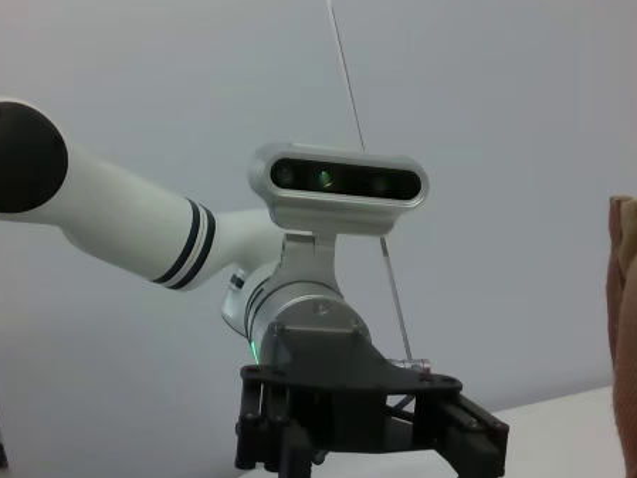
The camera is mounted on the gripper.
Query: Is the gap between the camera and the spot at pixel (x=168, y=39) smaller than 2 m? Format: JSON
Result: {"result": true}
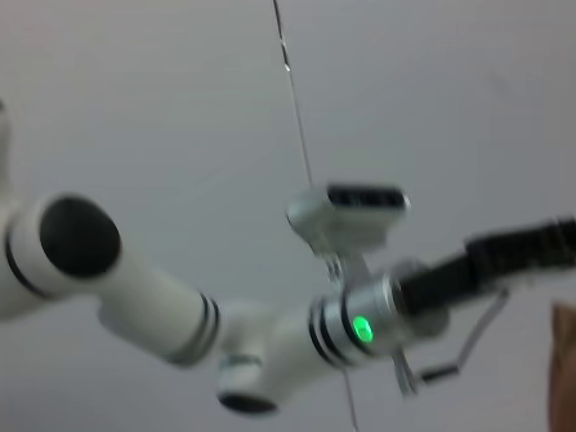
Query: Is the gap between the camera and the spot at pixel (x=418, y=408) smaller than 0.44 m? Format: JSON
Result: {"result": false}
